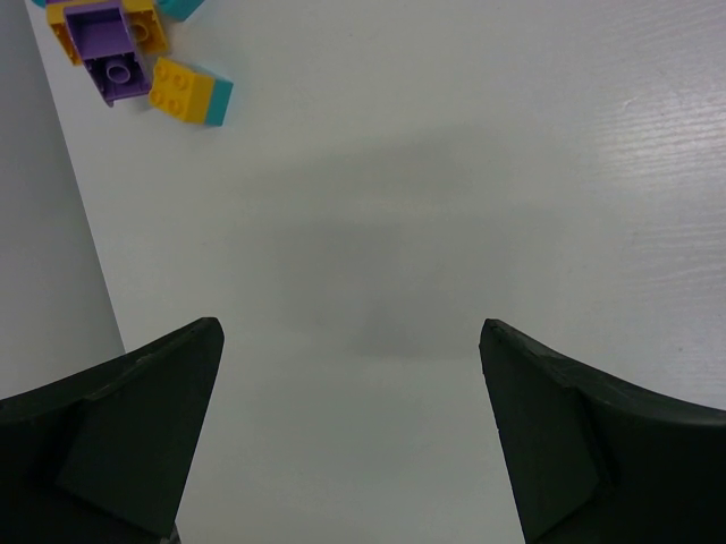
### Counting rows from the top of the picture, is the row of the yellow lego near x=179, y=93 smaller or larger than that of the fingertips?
smaller

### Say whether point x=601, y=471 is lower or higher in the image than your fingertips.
lower

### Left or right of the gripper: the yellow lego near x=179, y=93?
left

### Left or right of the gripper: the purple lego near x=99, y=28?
left

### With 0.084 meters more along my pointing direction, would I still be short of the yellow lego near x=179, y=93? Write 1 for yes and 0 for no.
1

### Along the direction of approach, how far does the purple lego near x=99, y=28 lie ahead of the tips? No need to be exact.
approx. 20 centimeters

